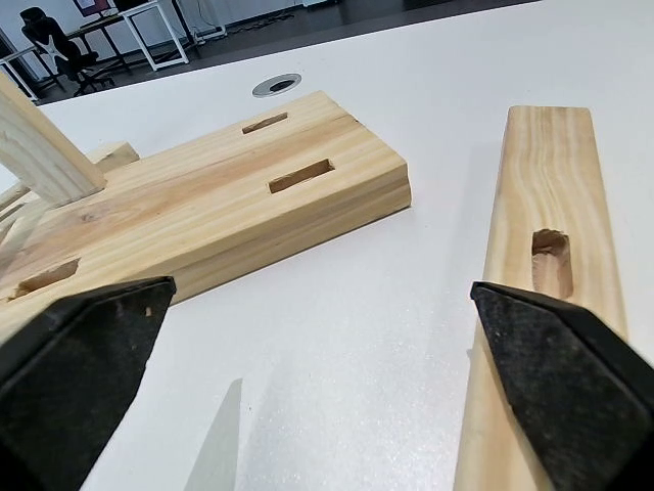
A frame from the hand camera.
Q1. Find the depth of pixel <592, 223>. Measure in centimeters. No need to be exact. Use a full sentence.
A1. Pixel <592, 223> lies at roughly 11 cm from the camera.

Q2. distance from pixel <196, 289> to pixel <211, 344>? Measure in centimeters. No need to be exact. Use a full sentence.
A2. Measured in 3D, the distance from pixel <196, 289> to pixel <211, 344> is 3 cm.

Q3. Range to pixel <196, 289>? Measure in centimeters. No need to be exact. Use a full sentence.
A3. The distance between the lens and pixel <196, 289> is 16 cm.

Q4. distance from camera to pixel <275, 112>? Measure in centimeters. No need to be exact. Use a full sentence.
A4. Pixel <275, 112> appears at a camera distance of 23 cm.

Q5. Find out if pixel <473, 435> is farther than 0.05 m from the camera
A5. yes

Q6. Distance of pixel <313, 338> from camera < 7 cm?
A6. no

